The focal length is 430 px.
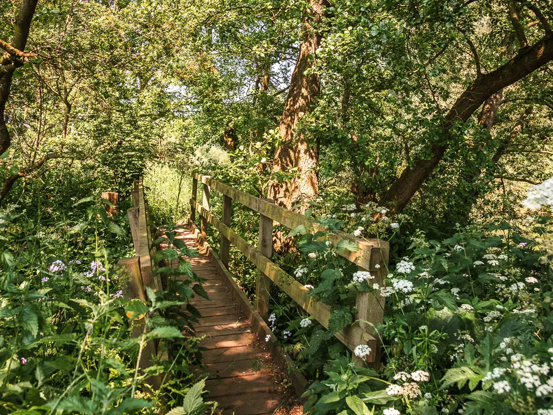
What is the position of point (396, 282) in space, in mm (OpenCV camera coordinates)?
(708, 441, 2537)

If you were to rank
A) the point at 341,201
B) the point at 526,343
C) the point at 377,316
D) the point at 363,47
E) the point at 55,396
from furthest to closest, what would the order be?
the point at 341,201 → the point at 363,47 → the point at 377,316 → the point at 526,343 → the point at 55,396

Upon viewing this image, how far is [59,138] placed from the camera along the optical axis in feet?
26.5

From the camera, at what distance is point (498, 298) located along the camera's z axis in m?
3.47

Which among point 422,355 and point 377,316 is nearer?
point 422,355

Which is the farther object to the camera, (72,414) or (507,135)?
(507,135)

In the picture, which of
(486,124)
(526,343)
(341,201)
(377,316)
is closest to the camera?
(526,343)

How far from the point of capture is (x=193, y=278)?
10.3 ft

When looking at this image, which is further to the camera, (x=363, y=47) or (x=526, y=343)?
(x=363, y=47)

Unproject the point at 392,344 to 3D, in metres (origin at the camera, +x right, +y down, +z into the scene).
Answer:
(0.71, 0.83, 2.61)

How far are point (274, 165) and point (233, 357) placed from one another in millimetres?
3429

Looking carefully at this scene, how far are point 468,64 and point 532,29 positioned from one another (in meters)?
1.45

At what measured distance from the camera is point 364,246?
2773 mm

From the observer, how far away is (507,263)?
374 cm

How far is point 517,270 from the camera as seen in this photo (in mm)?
2646

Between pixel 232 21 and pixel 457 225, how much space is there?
7.83m

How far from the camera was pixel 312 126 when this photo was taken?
19.0ft

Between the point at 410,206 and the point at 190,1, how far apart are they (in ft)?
19.4

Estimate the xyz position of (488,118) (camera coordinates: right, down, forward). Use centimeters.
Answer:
(472, -199, 959)

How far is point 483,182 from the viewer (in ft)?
23.0

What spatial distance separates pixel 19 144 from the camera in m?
7.86

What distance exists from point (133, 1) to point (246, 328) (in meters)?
13.2

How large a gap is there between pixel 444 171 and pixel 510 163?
18.9 feet
